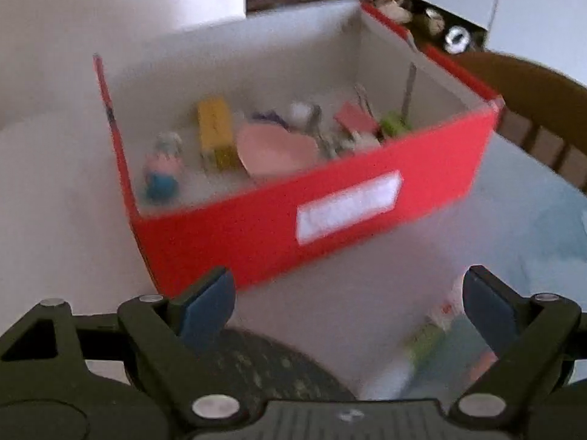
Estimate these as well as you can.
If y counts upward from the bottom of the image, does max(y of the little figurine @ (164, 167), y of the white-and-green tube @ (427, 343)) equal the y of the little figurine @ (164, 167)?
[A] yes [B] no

A

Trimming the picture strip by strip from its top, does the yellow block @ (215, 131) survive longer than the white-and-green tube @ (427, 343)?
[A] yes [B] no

B

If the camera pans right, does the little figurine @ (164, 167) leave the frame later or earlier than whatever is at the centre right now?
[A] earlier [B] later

A

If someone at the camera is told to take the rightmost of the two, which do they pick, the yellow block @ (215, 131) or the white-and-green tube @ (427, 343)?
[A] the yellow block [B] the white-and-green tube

B

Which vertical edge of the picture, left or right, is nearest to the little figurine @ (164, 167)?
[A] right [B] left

B

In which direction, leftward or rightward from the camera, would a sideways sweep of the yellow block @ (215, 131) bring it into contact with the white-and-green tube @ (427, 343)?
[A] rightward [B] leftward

A

